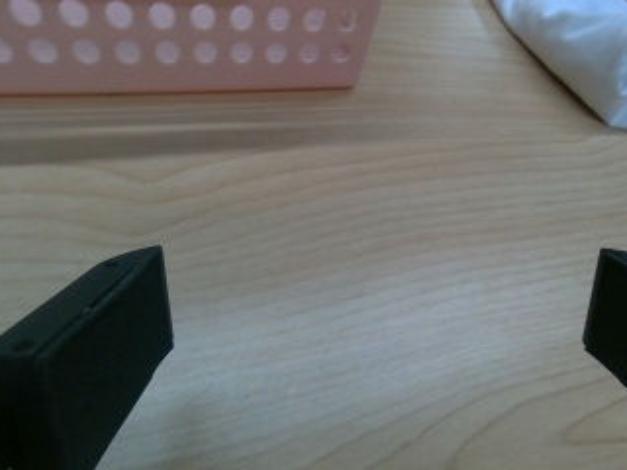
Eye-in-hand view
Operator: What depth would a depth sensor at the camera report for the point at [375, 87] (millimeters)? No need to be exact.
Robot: 221
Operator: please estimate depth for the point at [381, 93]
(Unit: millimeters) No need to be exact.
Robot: 219
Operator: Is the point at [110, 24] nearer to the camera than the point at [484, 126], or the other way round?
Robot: point at [110, 24]
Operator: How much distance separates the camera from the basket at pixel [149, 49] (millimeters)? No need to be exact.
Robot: 177
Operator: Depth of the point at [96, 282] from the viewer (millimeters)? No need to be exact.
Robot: 74
